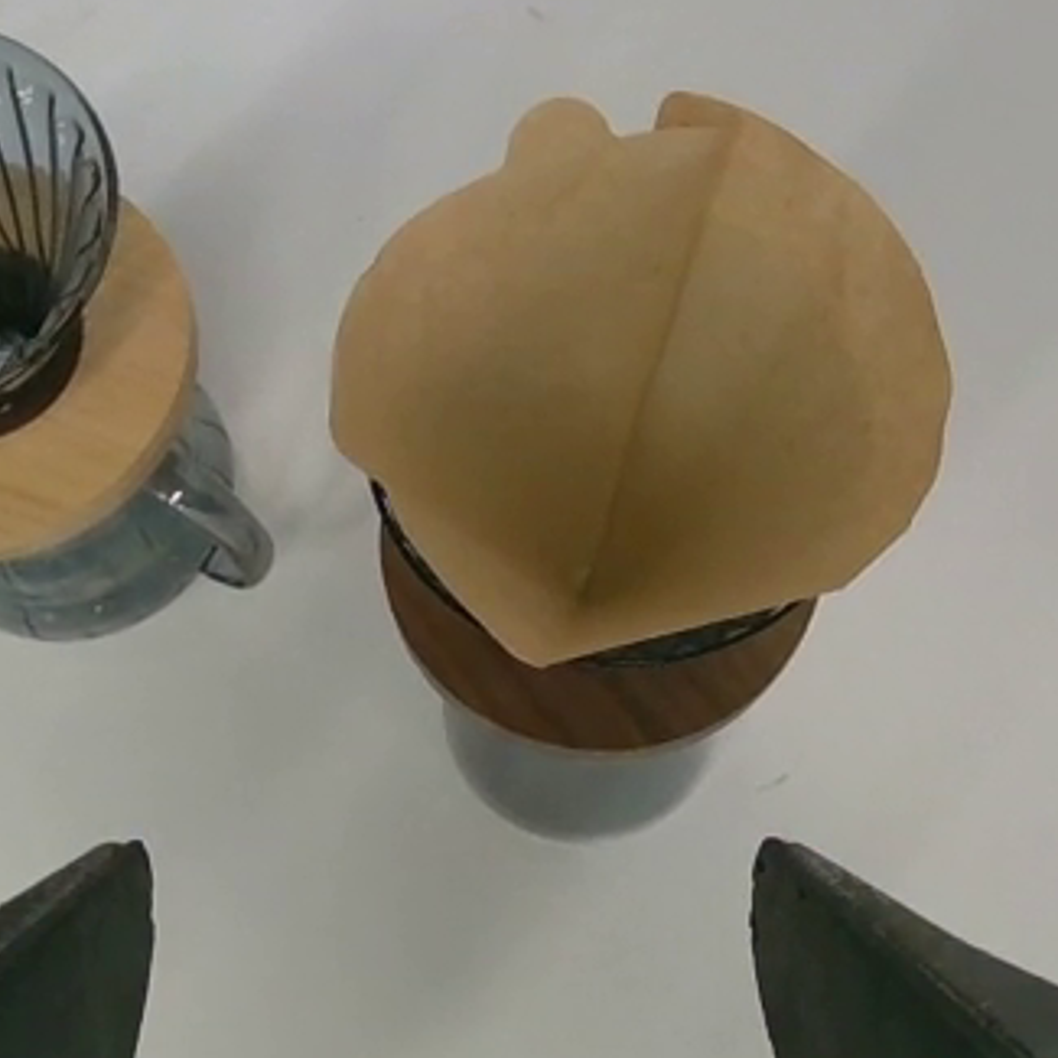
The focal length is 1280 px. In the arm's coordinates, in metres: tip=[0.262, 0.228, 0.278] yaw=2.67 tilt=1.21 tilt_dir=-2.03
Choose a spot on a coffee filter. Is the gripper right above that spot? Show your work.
Coffee filter: pixel (639, 375)
Where the gripper would land: (499, 1041)
Error right in the image ≈ 0.036 m
Error up in the image ≈ 0.119 m
Image right, in the arm's axes = (cos(yaw), sin(yaw)) = (cos(2.67), sin(2.67)) = (-0.891, 0.454)
Image up, in the arm's axes = (-sin(yaw), cos(yaw)) = (-0.454, -0.891)
Move = error right × image right + error up × image up = 0.036 × (-0.891, 0.454) + 0.119 × (-0.454, -0.891) = (-0.086, -0.090) m
Target = tip + move = (0.262, 0.228) + (-0.086, -0.090) = (0.176, 0.138) m
Distance to move = √((-0.086)² + (-0.090)²) = 0.124 m
Lined up (within 0.02 m)? 0.124 ≥ 0.02, so no
